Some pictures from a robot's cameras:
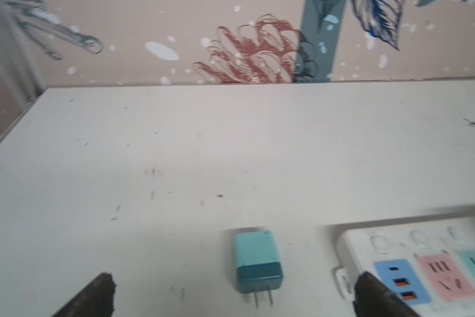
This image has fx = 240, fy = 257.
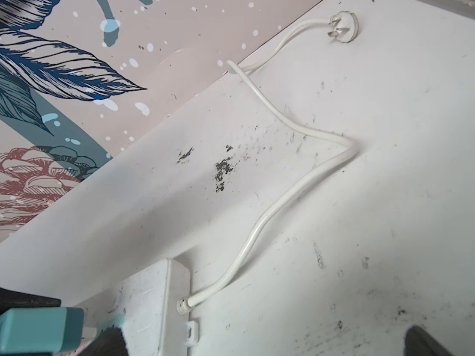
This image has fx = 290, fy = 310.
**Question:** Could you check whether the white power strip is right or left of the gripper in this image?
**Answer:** left

